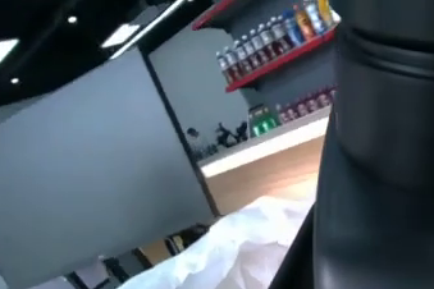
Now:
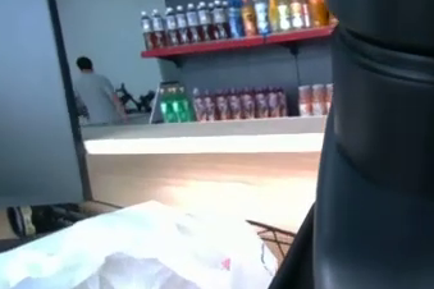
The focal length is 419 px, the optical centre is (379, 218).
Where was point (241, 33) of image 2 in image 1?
[301, 40]
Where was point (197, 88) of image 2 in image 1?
[279, 104]
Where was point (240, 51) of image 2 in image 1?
[305, 57]
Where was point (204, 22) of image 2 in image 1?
[267, 42]
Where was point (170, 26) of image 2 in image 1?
[241, 56]
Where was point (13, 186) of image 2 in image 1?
[163, 221]
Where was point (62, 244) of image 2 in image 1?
[205, 246]
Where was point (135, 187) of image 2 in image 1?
[250, 199]
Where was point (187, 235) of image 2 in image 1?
[296, 218]
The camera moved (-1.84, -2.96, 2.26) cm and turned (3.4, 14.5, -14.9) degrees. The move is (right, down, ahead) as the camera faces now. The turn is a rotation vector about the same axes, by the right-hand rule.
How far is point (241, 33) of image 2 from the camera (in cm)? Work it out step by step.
Match in image 1: (301, 40)
Lens distortion: small
Without the rotation = (301, 40) rotated by (-3.4, -14.5, 14.9) degrees = (238, 29)
Parallax in y = 29 - 33 = -4 px, too small to triangulate
Depth by eye: about 194.4 cm
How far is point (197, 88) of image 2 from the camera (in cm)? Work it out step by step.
Match in image 1: (279, 104)
Lens distortion: small
Without the rotation = (279, 104) rotated by (-3.4, -14.5, 14.9) degrees = (195, 84)
Parallax in y = 84 - 88 = -4 px, too small to triangulate
Depth by eye: about 229.2 cm
